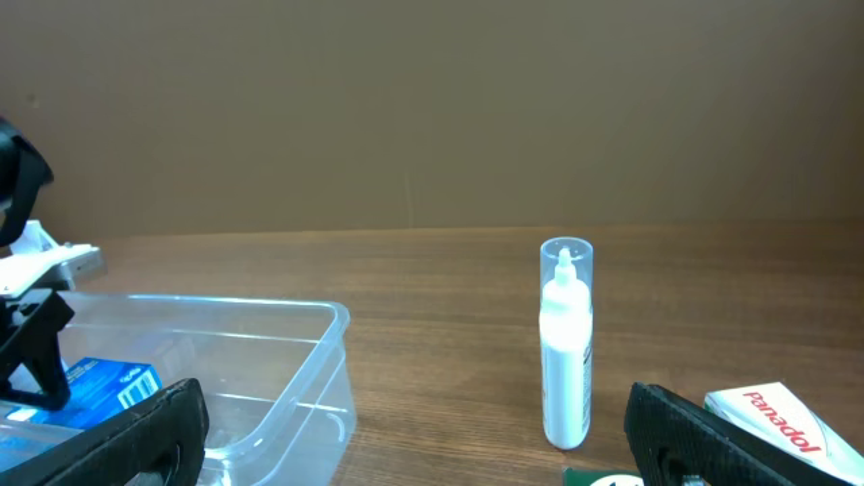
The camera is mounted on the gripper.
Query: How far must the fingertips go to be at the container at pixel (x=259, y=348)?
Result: 290 mm
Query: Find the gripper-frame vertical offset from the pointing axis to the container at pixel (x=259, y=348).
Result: 151 mm down
